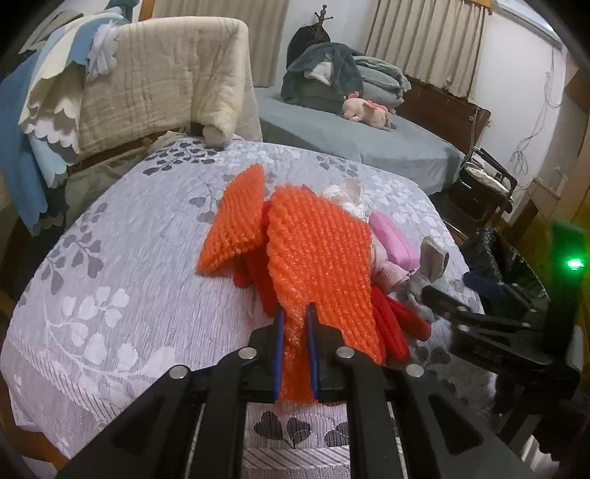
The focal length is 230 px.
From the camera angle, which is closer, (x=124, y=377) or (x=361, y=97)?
(x=124, y=377)

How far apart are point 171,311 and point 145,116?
0.415m

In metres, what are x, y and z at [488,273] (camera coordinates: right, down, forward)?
(0.270, 0.031, 0.229)

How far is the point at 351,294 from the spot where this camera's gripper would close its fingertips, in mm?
36

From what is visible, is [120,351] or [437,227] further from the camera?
[437,227]

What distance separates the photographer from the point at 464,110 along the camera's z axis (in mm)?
1463

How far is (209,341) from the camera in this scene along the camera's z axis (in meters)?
0.153

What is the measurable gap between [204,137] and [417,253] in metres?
0.430

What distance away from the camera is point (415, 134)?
4.521 feet

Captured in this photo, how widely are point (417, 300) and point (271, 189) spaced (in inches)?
9.37

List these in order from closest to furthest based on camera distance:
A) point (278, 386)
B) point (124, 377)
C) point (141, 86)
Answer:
point (278, 386)
point (124, 377)
point (141, 86)

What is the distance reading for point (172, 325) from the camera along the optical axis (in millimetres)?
154

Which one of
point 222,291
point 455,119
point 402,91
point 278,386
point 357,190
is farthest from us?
point 455,119

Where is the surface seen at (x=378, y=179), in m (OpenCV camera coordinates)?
(0.167, -0.144, 0.413)

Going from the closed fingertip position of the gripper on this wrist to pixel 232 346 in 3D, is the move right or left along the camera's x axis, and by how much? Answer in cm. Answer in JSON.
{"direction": "left", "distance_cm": 4.6}

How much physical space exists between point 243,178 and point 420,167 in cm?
112.0

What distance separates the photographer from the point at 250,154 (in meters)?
0.391

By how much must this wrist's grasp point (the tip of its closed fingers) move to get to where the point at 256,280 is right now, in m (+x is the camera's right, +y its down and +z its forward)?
(-0.031, -0.010, 0.052)

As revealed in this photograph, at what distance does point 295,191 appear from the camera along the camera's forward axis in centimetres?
15.0

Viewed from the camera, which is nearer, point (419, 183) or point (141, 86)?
point (141, 86)

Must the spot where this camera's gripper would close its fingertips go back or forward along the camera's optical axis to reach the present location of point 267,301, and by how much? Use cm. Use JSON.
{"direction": "forward", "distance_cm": 4.6}

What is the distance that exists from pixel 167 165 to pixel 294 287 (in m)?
0.336

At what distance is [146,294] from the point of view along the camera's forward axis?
165 millimetres

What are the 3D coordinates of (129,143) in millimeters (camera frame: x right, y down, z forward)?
(-359, -233, 351)

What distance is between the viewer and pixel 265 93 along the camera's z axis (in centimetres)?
143.1

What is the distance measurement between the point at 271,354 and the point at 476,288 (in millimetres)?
233

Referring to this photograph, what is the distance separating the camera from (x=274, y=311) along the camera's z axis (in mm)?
173
